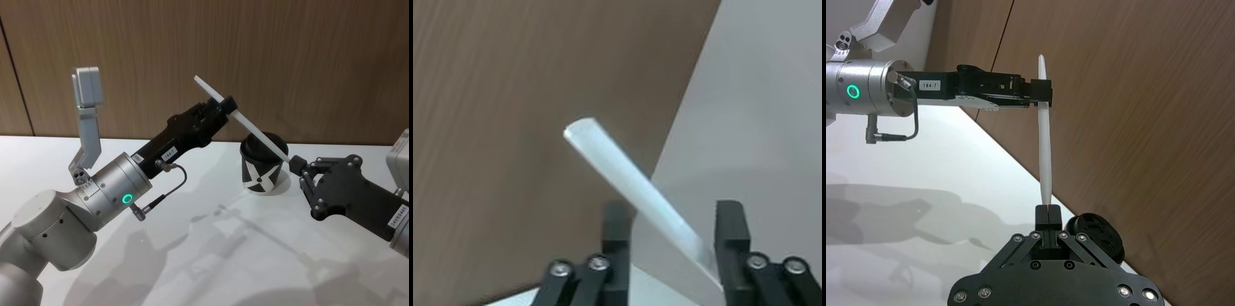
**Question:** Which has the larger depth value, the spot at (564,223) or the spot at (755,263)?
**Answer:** spot at (564,223)

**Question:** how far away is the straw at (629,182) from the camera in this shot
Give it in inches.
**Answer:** 6.4

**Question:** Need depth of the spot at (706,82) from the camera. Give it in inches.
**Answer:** 31.3

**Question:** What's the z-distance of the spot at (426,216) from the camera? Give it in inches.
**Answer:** 18.9

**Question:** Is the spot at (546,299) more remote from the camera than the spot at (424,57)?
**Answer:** No.

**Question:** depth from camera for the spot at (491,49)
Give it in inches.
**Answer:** 17.9

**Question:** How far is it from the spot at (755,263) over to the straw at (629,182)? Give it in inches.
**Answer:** 1.7

